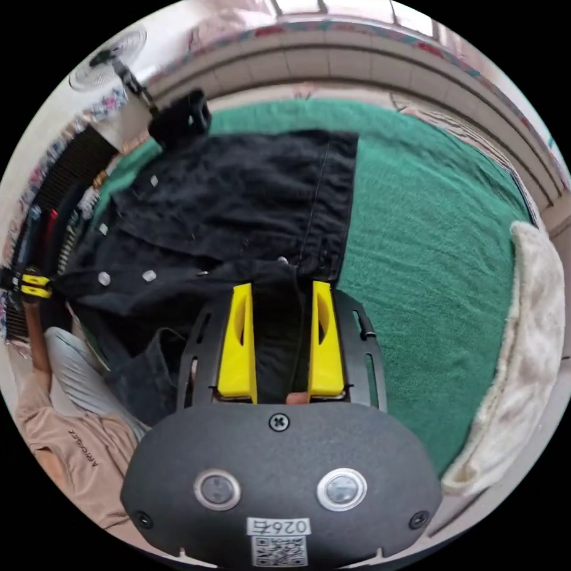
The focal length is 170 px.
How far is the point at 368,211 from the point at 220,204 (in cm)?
42.1

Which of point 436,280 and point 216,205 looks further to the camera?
point 216,205

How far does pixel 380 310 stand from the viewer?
0.346 m

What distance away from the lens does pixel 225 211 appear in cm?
46.3

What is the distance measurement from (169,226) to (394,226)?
687mm

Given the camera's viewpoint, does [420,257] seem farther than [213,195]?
No

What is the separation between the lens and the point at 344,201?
39.4 centimetres

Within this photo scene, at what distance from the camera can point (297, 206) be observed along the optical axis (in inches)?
16.28

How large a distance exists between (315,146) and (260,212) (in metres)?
0.304

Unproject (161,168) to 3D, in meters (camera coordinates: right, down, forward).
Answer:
(-0.613, -0.591, 0.617)

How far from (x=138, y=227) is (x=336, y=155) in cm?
78.5

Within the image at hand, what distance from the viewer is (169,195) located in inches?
22.03

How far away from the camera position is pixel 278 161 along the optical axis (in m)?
0.467

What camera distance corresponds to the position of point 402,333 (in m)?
0.328

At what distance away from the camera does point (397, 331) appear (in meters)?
0.330

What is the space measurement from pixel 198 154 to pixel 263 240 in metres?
0.593

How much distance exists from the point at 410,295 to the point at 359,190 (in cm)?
30.2

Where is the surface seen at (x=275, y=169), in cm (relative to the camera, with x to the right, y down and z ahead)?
(-2.9, -35.3, 46.0)

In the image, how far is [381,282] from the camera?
357 millimetres

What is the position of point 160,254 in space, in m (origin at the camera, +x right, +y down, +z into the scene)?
(-0.420, -0.110, 0.489)
